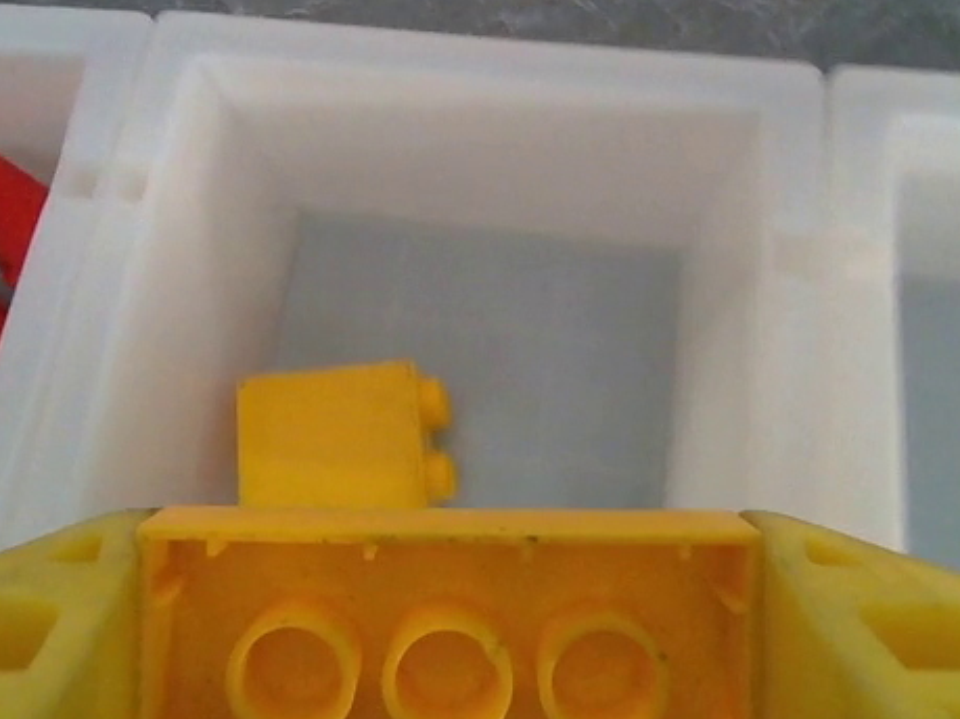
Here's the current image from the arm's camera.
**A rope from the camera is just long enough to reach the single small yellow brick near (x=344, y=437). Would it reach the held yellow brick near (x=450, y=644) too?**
Yes

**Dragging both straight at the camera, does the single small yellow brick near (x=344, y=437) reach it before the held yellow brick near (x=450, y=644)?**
No

